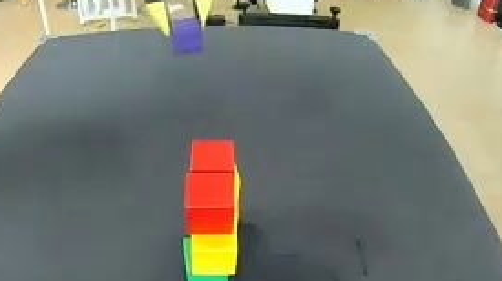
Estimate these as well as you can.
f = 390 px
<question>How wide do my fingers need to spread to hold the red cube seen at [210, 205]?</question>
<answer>~3 cm</answer>
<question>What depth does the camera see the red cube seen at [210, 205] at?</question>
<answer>~24 cm</answer>
